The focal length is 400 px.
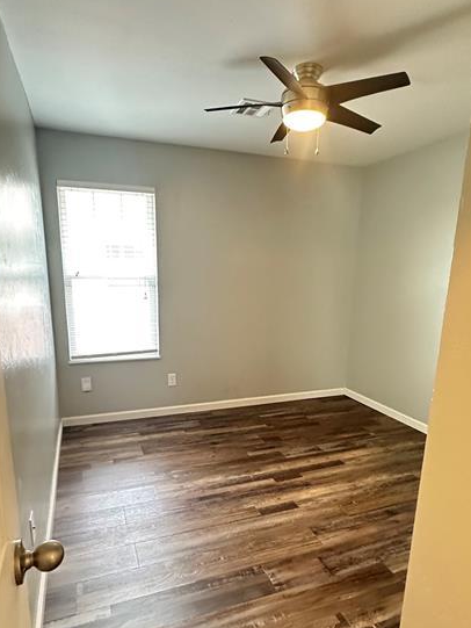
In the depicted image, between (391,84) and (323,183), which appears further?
(323,183)

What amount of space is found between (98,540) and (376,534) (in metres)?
1.57

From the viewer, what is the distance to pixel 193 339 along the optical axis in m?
3.94

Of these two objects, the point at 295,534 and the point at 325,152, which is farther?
the point at 325,152

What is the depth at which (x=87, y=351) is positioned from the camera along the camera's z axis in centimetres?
363

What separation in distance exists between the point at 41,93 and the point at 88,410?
2501 millimetres

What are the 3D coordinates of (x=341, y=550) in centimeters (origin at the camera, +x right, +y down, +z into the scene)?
(57, 128, 201)

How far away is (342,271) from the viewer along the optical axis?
14.8 feet

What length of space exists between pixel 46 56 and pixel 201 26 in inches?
33.7

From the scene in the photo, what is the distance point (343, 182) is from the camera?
4.39 meters

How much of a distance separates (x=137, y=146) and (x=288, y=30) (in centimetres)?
193

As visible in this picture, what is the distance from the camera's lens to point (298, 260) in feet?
14.1

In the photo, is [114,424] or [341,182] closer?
[114,424]

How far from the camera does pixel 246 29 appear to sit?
199 cm

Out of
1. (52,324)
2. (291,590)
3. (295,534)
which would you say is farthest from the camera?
(52,324)

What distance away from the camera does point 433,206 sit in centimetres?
363

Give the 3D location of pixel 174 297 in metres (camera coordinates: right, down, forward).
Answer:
(-0.58, -0.13, 3.82)

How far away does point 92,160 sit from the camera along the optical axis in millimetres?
3478

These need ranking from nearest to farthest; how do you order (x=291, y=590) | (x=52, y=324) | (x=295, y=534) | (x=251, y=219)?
(x=291, y=590) < (x=295, y=534) < (x=52, y=324) < (x=251, y=219)

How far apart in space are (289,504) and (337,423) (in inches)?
60.0

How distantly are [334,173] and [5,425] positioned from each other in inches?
166

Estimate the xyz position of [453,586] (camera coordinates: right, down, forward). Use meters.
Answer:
(0.51, 0.65, 0.87)

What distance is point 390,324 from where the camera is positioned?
13.4ft
